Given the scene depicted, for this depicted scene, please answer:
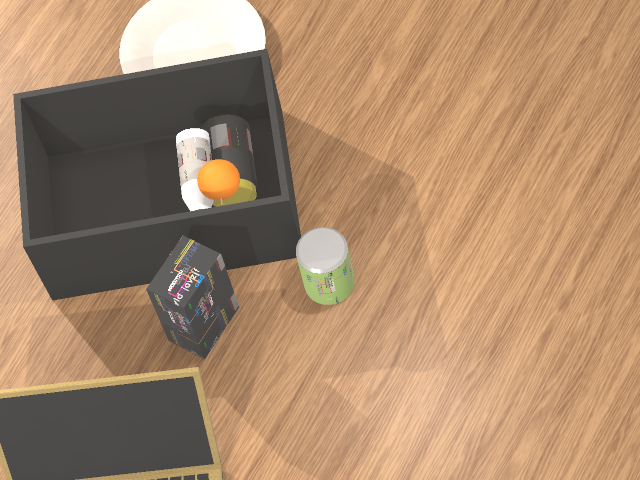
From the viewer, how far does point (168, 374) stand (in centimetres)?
242.7

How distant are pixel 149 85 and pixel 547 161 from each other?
603mm

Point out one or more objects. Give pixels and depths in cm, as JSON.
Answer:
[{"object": "can", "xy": [325, 265], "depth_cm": 255.6}, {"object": "box", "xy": [193, 297], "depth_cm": 249.5}]

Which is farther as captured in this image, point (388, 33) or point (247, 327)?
point (388, 33)

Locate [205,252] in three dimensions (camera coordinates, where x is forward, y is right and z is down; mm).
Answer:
(2519, -158, 17)

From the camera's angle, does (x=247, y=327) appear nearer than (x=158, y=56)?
Yes

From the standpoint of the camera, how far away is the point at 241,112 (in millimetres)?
2788

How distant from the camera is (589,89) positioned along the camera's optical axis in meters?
2.772

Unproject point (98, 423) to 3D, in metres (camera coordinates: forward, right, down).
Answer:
(2.477, -0.301, 0.250)

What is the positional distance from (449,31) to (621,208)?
411mm

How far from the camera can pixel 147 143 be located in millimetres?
2812

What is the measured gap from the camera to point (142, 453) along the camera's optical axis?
251.4 centimetres

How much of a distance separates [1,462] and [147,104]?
584 millimetres

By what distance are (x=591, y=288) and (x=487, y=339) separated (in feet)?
0.553

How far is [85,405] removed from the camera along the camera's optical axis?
2457 mm

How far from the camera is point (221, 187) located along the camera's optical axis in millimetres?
2597

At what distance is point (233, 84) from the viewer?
2719mm
